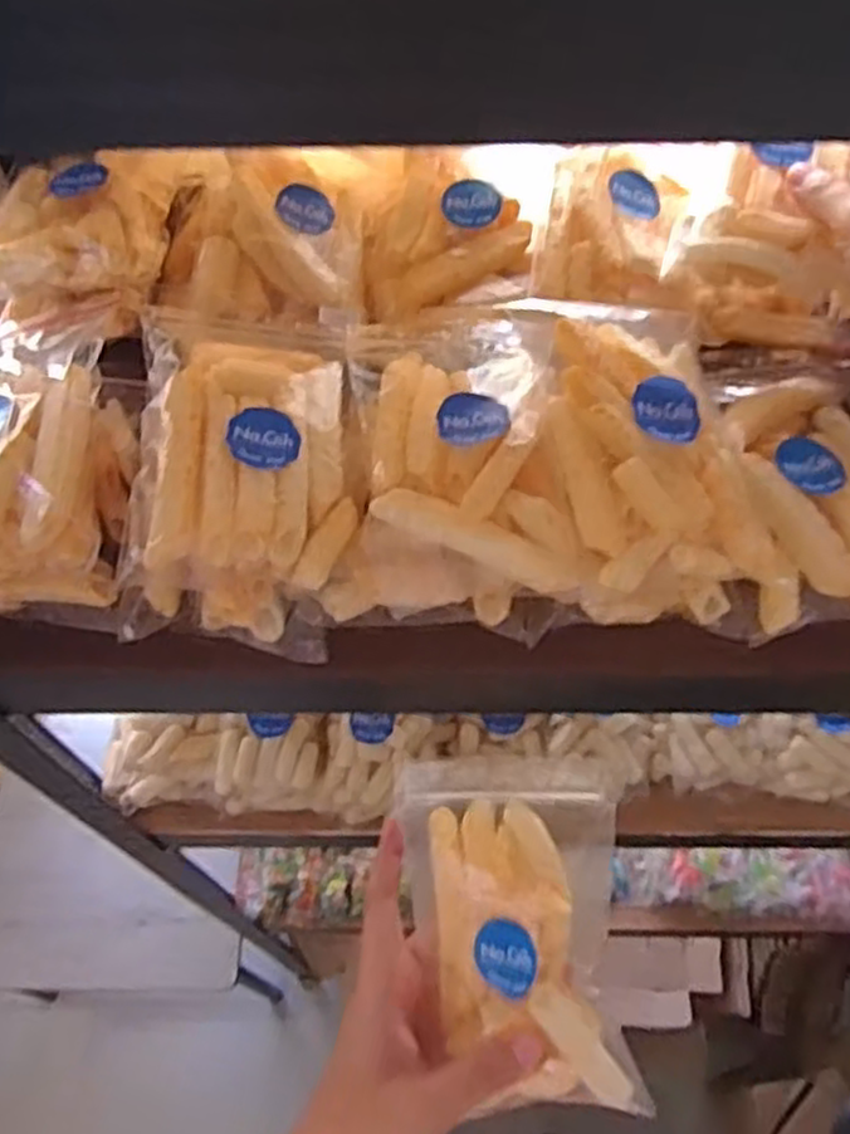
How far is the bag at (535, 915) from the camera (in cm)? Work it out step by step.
Opposite edges: (502, 760), (540, 1102)
Actual size ≈ 15.0 cm
Apparent size = √((540 − 502)² + (1102 − 760)²) = 344 px
Focal length ≈ 890 px
Distance = focal length × actual size ÷ apparent size = 890 × 15.0 ÷ 344 = 38.8 cm
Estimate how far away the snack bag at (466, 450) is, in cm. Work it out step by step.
Opposite edges: (453, 312), (453, 619)
Actual size ≈ 13.0 cm
Apparent size = 619 − 312 = 307 px
Distance = focal length × actual size ÷ apparent size = 890 × 13.0 ÷ 307 = 37.7 cm
